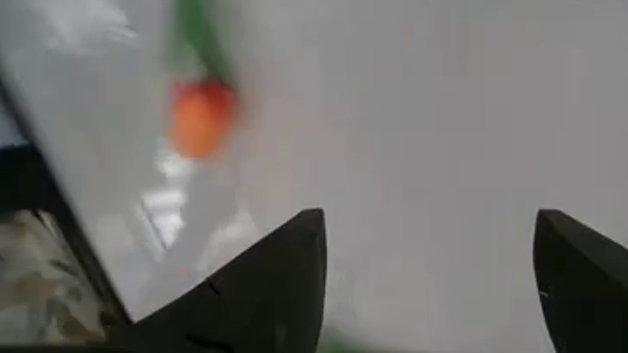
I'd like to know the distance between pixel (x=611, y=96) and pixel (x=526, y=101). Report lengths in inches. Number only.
1.4

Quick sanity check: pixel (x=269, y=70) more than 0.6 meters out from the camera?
No.

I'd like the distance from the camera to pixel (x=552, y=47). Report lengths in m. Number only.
0.219

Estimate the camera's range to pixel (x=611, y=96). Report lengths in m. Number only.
0.217

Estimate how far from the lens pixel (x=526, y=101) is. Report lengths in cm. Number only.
23.6

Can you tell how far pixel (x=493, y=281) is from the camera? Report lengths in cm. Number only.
29.2

